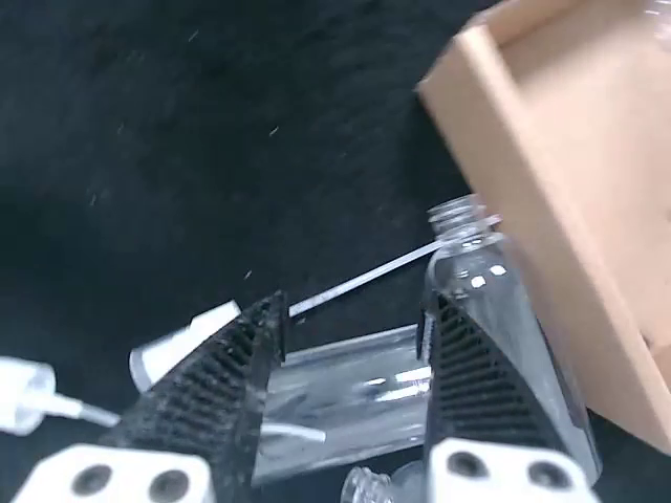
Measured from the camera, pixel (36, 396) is 17.9 cm away.
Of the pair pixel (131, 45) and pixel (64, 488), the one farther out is pixel (131, 45).
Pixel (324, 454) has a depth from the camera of 18.9 cm.
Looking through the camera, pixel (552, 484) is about 7.6 cm away.
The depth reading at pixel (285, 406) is 18.7 cm.
